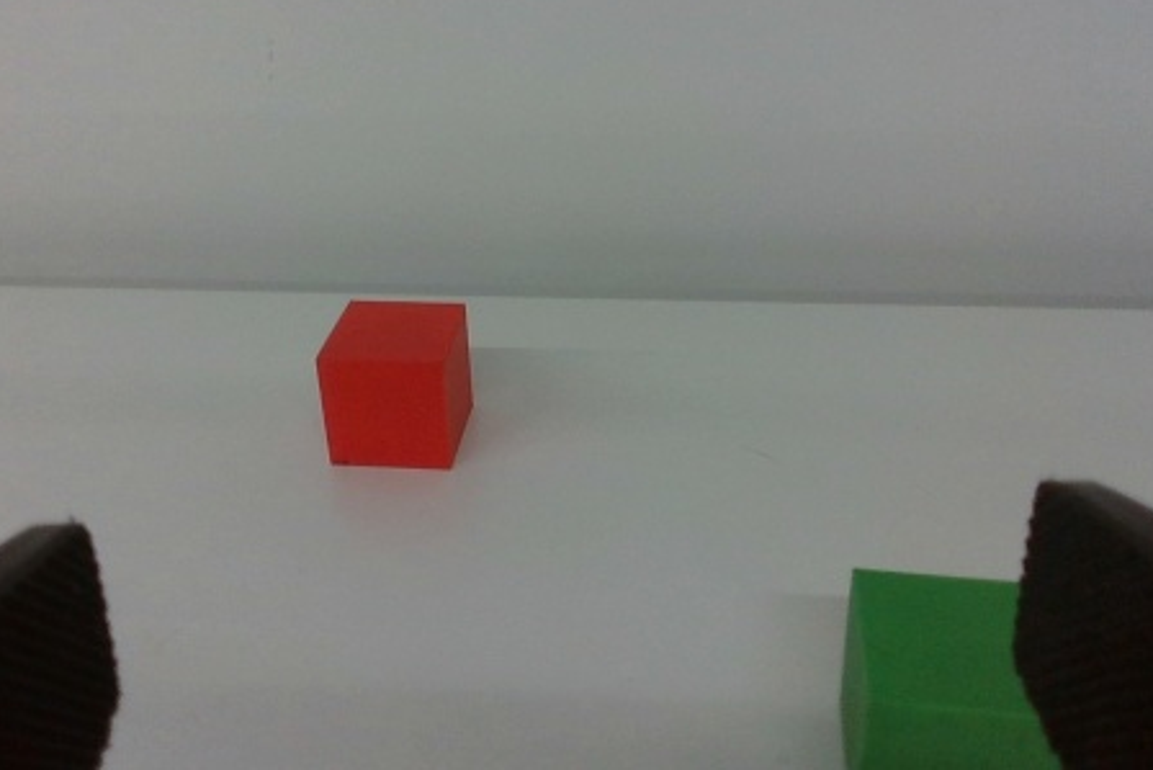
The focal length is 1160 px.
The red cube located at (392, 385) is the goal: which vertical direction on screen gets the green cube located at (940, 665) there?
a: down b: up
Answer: b
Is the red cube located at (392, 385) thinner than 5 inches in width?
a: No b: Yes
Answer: b
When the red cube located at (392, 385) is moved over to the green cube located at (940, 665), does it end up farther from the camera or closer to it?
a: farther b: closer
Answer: b
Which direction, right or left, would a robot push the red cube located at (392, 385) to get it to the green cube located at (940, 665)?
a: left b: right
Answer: b
